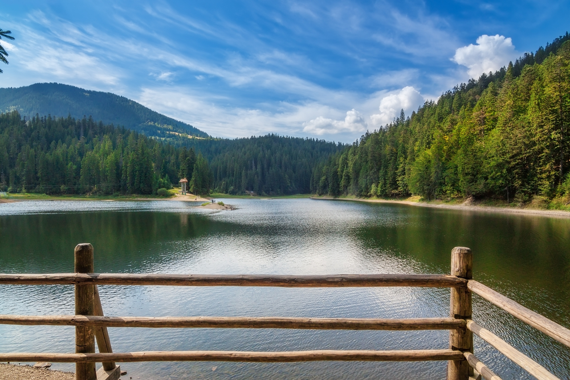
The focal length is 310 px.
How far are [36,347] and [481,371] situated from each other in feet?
33.1

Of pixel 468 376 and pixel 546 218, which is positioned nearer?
pixel 468 376

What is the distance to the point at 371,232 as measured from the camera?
30.0 metres

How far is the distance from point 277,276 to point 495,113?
261 ft

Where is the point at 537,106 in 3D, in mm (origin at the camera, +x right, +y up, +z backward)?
(41461, 13743, -50875)

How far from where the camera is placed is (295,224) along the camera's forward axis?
38.1 m

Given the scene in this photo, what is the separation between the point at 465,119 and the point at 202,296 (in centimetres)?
8210

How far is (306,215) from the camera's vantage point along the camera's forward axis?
2021 inches

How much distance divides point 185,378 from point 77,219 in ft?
140

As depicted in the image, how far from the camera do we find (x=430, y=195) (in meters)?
77.1

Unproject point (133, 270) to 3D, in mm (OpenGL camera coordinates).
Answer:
(-7913, -4202, -16219)

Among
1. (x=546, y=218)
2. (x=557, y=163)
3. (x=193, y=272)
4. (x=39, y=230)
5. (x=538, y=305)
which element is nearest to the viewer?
(x=538, y=305)

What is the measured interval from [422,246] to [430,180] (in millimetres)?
58886

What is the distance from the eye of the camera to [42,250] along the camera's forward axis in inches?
826

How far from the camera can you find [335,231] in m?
31.4

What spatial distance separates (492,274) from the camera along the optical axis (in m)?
14.9

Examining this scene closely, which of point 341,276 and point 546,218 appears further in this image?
point 546,218

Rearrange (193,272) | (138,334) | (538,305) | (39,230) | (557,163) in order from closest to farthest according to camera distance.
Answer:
1. (138,334)
2. (538,305)
3. (193,272)
4. (39,230)
5. (557,163)

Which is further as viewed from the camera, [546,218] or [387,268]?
[546,218]

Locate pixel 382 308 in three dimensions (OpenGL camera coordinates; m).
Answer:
(3.52, -4.29, -11.23)

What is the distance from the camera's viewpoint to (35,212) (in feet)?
167

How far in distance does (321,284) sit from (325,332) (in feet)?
19.1

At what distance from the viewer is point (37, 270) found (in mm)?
15727
